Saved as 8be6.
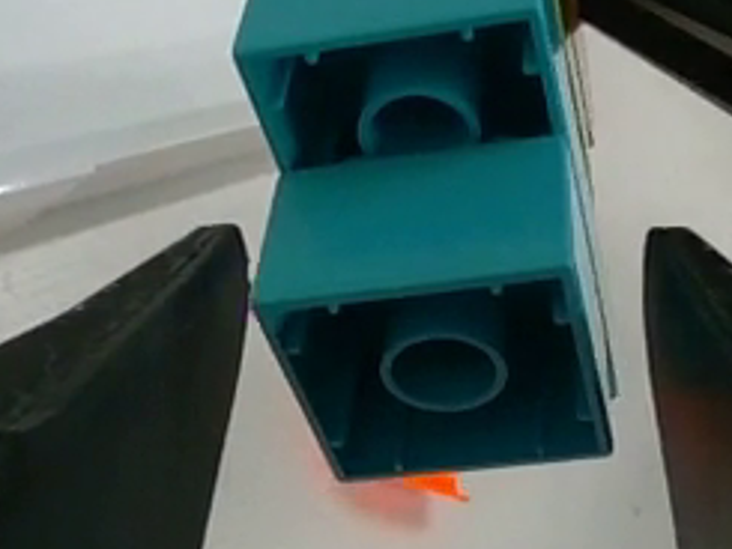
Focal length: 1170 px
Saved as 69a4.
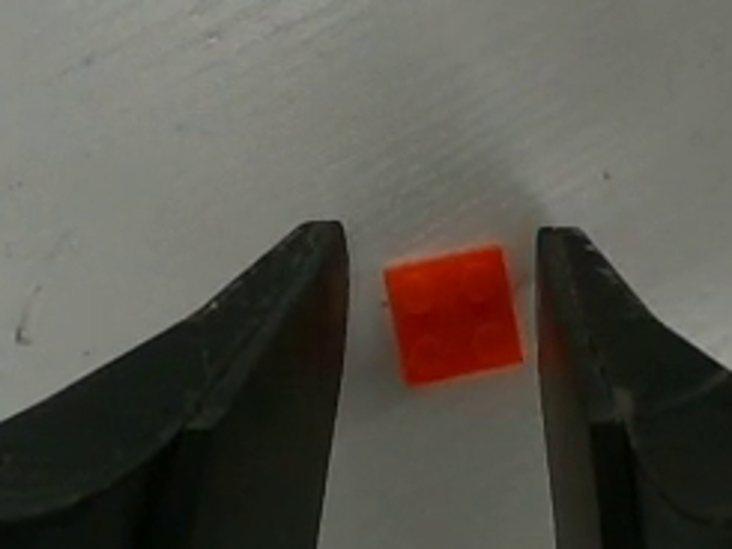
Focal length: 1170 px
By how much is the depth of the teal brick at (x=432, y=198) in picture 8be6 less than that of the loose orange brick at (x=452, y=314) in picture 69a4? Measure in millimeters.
36 millimetres
